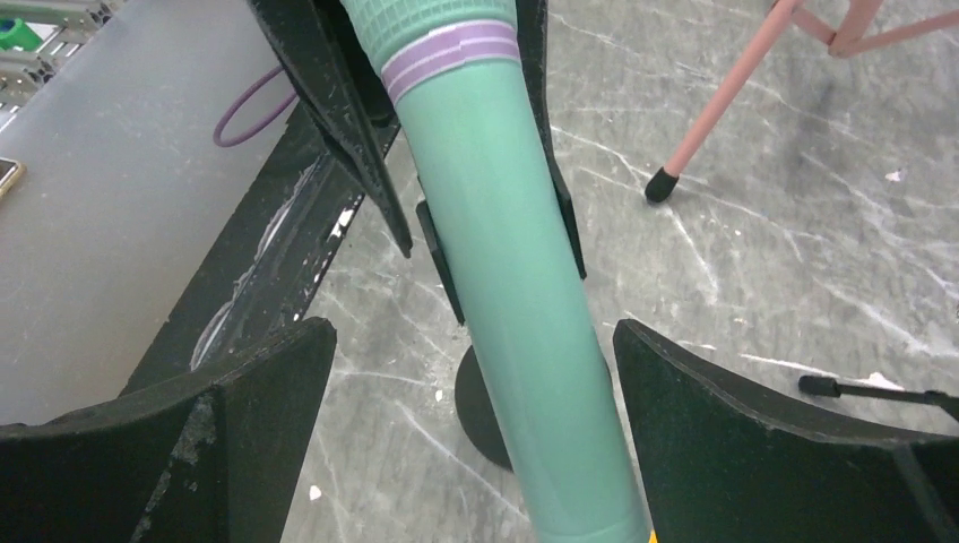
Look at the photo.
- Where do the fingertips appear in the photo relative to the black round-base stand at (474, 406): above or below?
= above
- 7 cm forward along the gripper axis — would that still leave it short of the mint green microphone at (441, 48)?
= no
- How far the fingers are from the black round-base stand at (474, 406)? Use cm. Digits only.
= 20.5
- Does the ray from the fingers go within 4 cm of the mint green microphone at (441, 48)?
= no
